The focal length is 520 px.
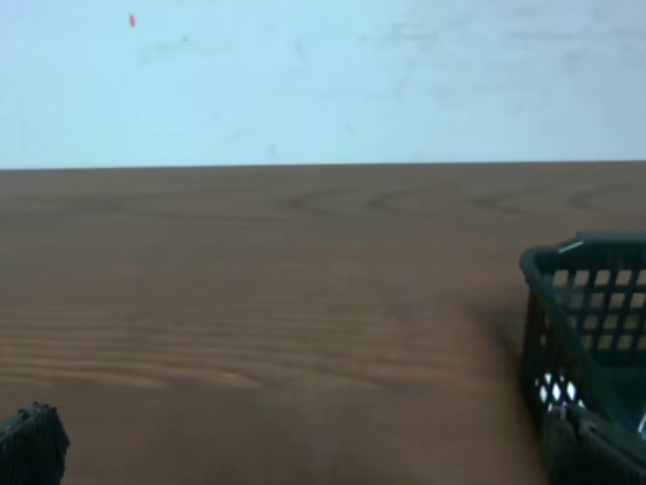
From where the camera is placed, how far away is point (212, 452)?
0.279m

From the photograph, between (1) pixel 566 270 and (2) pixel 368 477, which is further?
(1) pixel 566 270

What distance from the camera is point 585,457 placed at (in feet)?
0.263

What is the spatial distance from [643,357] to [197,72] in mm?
474

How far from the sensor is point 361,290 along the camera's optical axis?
40.5 centimetres

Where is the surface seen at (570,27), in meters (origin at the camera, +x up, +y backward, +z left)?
(0.214, -0.526, -0.247)

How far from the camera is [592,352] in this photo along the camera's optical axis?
0.322 m

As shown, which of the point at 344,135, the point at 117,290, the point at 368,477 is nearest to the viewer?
the point at 368,477

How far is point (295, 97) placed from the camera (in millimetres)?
560

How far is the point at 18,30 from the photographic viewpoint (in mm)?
526

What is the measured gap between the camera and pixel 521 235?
18.64 inches

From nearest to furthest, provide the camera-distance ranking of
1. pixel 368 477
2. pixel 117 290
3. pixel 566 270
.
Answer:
pixel 368 477
pixel 566 270
pixel 117 290

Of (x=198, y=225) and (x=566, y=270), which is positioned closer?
(x=566, y=270)

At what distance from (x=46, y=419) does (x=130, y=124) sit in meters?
0.542

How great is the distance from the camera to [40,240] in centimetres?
47.4

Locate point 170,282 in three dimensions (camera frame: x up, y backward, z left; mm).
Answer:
(-33, -414, 125)

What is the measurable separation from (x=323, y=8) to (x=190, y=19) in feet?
0.444

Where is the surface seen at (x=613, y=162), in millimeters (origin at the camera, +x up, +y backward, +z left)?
(92, -605, -333)

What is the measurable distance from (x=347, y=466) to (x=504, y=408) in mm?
103

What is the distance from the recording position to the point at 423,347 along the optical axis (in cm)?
35.1

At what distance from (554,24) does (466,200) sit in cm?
19.5

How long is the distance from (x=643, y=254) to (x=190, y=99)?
0.452 meters
